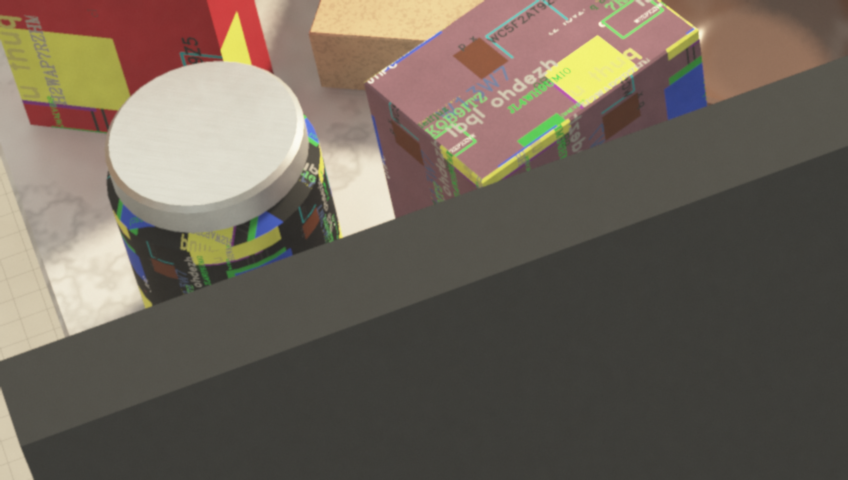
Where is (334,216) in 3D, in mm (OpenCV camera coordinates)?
(-34, -9, 1229)

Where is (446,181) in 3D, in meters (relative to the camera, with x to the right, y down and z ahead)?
(0.008, -0.020, 1.108)

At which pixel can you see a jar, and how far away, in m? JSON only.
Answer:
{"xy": [214, 178], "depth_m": 1.179}

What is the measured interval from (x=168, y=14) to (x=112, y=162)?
11.4 cm

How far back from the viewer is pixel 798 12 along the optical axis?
134.0 cm

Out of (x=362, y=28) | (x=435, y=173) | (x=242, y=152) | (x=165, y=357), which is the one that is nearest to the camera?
(x=165, y=357)

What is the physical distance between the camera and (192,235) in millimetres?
1184

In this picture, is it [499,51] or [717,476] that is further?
[499,51]

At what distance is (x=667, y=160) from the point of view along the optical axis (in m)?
0.577

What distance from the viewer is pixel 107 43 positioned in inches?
51.60

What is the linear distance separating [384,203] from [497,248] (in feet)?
2.437

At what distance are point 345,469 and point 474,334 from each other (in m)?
0.038

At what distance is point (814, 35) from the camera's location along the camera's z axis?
1330 millimetres

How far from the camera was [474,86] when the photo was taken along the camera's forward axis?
110.9 centimetres

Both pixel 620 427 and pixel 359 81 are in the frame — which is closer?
pixel 620 427

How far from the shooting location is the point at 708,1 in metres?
1.342

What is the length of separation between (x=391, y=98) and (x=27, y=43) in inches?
10.38

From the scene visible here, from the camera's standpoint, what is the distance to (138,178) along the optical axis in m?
1.184
